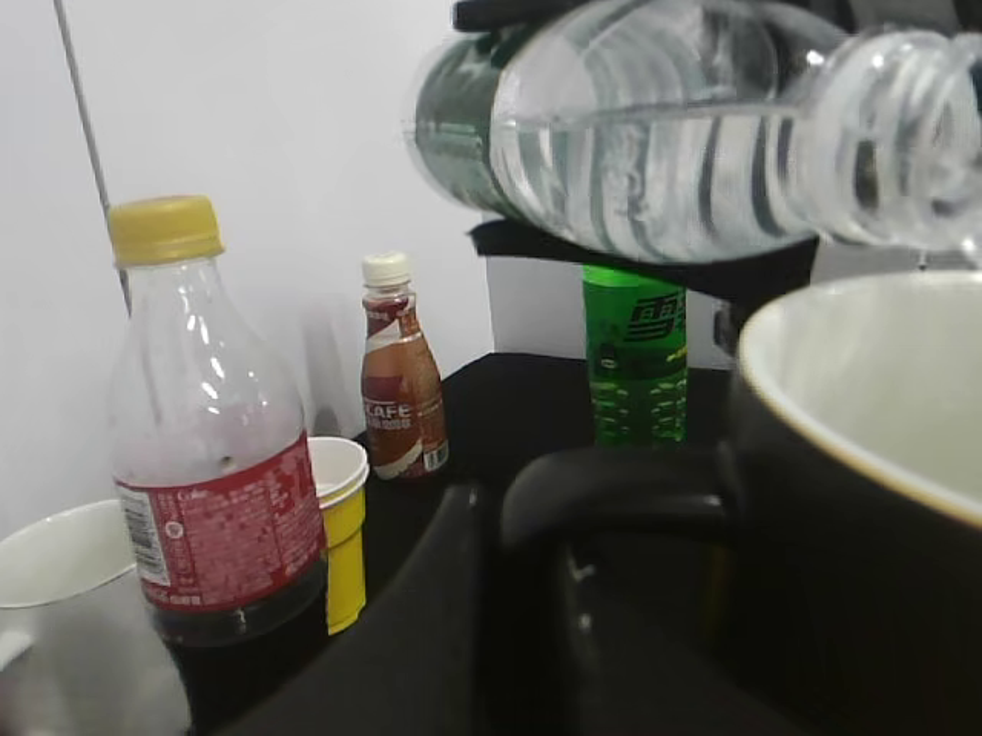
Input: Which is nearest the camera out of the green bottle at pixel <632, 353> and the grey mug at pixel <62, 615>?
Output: The grey mug.
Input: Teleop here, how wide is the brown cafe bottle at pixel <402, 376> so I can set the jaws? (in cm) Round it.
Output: ~5 centimeters.
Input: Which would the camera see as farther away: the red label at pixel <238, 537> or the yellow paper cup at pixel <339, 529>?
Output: The yellow paper cup.
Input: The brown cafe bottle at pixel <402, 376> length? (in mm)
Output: ~158 millimeters.
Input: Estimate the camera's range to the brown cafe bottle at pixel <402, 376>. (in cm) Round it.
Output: ~51 centimeters.
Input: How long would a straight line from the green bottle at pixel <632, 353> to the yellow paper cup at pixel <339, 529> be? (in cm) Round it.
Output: ~20 centimeters.
